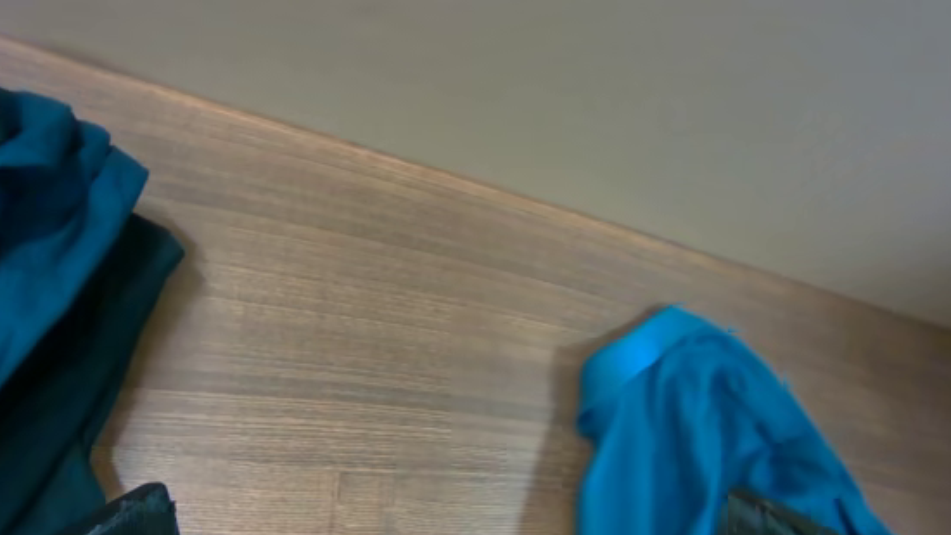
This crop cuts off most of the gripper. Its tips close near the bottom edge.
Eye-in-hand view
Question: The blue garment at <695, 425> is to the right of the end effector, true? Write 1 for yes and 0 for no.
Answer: 1

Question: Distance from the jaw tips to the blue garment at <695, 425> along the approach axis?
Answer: That'd be 29.1 cm.

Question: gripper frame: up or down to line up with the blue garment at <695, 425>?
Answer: Move down.

